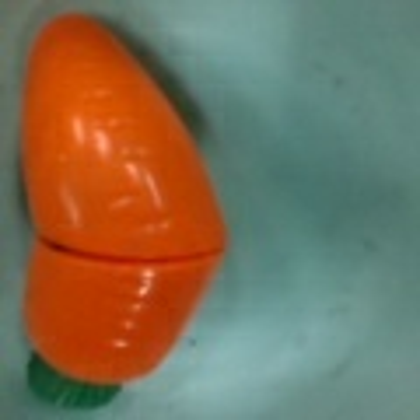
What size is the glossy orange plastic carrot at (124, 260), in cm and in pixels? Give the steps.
Physical span ≈ 6.0 cm
Edge pixels: (124, 50), (124, 379)
Span in pixels = 379 - 50 = 329 px
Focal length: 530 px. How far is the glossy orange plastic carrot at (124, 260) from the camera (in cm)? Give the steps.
Depth = focal length · physical span / span in pixels = 530 · 6.0 / 329 = 9.7 cm
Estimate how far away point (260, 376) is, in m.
0.131
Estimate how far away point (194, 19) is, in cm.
10.7
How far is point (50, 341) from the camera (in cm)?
9.7
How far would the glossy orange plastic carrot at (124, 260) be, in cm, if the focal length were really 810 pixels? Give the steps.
Depth = focal length · physical span / span in pixels = 810 · 6.0 / 329 = 14.8 cm
